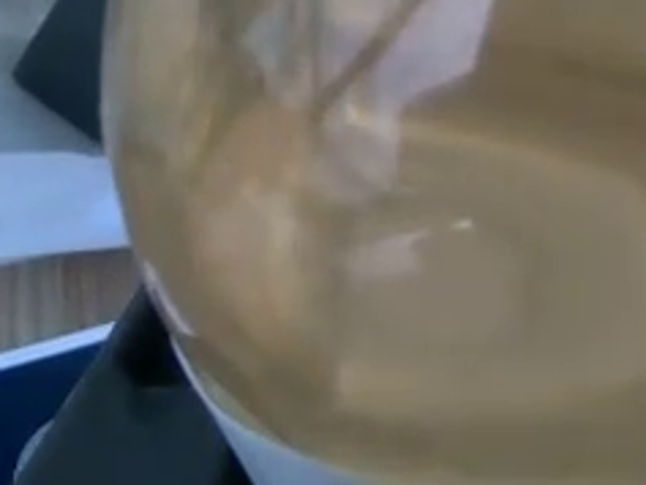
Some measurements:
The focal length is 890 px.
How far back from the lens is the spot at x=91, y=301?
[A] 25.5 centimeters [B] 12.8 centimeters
A
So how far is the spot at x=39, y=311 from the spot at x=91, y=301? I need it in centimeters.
1.4 centimeters
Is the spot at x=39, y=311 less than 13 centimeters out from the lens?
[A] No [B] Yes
A
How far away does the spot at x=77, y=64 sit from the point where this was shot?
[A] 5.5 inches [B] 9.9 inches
B
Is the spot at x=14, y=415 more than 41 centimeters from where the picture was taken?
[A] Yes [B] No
B
